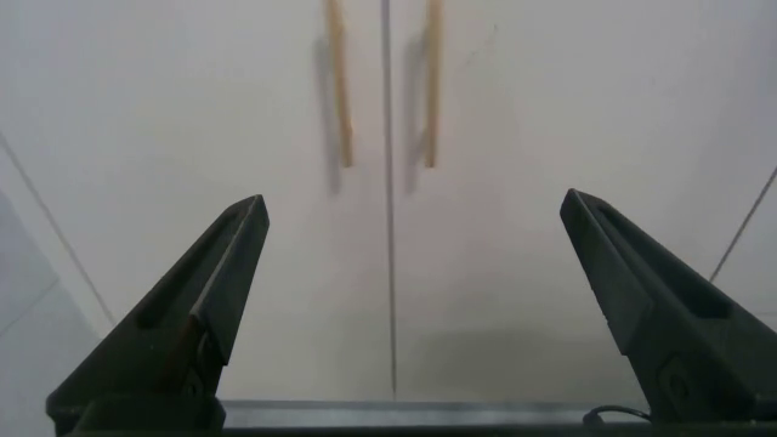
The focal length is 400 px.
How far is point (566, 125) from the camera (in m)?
0.383
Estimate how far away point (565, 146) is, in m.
0.396
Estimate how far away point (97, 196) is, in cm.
42.2
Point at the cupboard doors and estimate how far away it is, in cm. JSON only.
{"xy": [219, 146], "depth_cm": 39.2}
